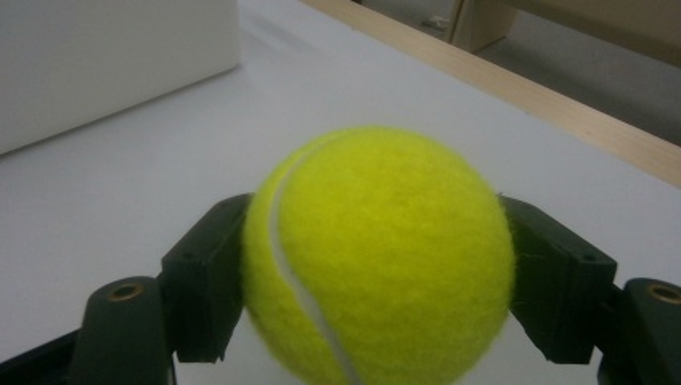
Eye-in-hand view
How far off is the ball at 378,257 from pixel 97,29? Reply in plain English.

My estimate is 0.239 meters.

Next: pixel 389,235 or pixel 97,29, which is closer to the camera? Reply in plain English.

Pixel 389,235, by the look of it.

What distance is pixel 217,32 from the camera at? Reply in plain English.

About 0.268 meters.

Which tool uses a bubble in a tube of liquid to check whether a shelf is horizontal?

A spirit level

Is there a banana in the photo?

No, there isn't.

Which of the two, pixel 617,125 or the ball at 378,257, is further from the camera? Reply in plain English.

Pixel 617,125 lies farther out.

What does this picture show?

A yellow-green tennis ball is held between the dark jaws of a gripper above a pale surface with a wooden edge.

